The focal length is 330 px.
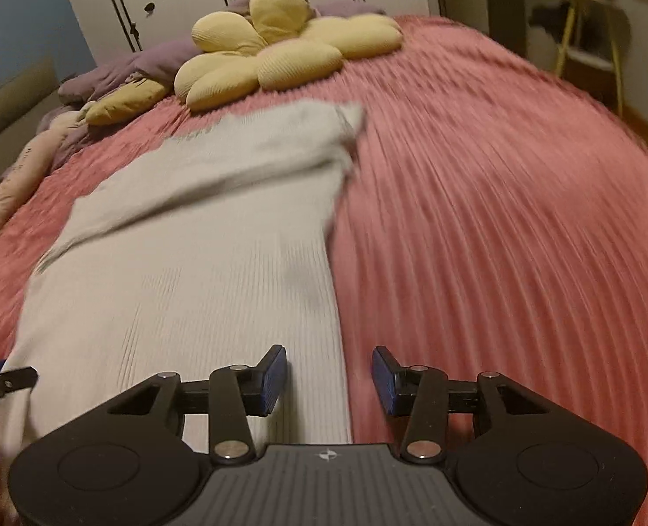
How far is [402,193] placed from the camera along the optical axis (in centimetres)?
23.1

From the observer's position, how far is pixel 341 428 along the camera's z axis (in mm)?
134

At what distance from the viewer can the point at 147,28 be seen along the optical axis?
1605mm

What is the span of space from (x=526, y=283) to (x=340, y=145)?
20.1 cm

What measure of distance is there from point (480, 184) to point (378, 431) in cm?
18.4

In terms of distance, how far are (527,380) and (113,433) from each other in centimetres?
16.3

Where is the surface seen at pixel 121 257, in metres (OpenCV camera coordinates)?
(-0.196, -0.007, 0.273)

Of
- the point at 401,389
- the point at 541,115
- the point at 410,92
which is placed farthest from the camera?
the point at 410,92

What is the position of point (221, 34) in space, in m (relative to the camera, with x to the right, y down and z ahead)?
(-0.247, -0.554, 0.619)

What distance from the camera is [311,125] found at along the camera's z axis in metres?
0.349

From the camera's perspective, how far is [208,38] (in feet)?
2.018

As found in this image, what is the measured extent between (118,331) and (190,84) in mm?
623

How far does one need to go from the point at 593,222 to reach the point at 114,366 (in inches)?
13.96

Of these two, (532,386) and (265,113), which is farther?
(265,113)

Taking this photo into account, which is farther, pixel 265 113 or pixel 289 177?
pixel 265 113

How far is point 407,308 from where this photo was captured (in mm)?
170

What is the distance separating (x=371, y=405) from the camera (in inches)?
5.60

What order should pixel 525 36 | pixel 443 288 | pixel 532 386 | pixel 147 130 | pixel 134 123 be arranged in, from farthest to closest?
pixel 525 36, pixel 134 123, pixel 147 130, pixel 443 288, pixel 532 386

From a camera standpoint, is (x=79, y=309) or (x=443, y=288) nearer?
(x=443, y=288)

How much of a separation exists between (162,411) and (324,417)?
9.1cm

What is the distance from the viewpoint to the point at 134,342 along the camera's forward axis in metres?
0.200

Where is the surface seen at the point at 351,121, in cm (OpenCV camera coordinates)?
(2.9, -15.2, 32.7)

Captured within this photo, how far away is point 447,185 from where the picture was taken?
0.741 feet
